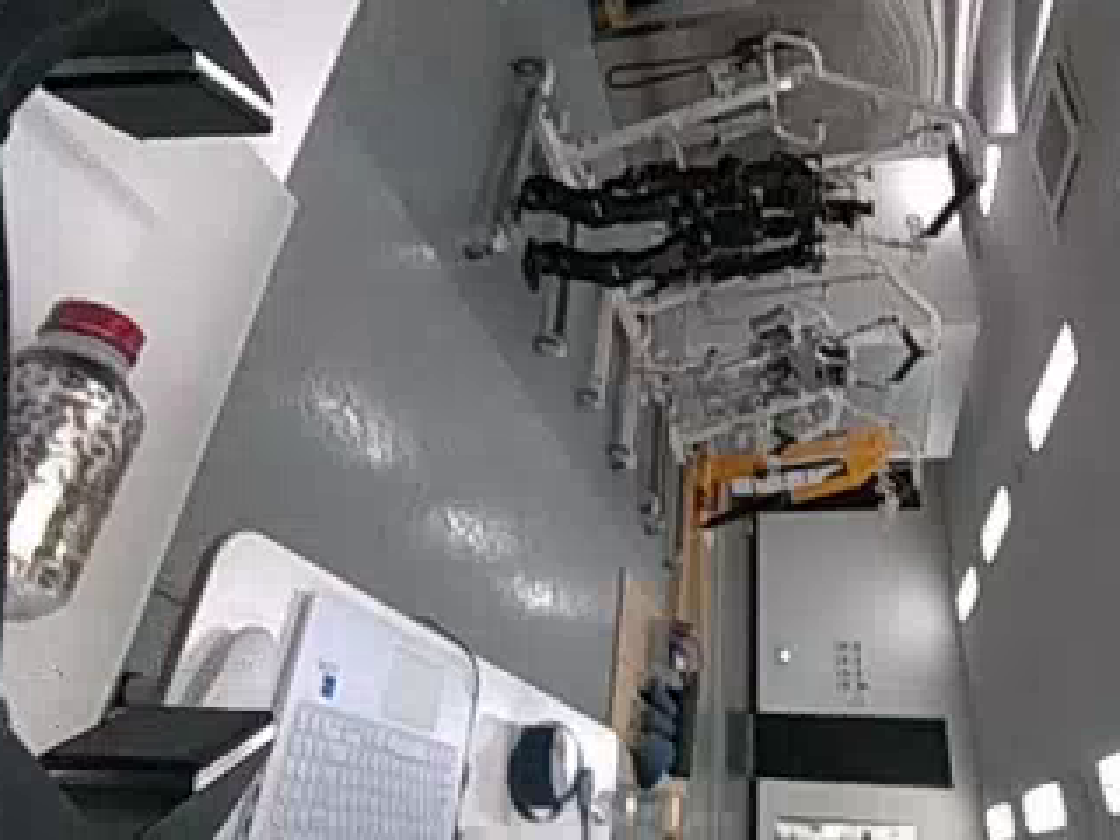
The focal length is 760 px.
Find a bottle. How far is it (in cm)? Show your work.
Pixel: (75, 404)
Opposite edges: (69, 598), (80, 301)
Span in pixels = √((80 - 69)² + (598 - 301)²) = 297 px
Real span ≈ 12.8 cm
Distance from the camera = focal length · real span / span in pixels = 760 · 12.8 / 297 = 32.8 cm
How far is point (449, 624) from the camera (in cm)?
242.1
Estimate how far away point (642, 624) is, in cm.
460.2
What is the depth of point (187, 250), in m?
0.379
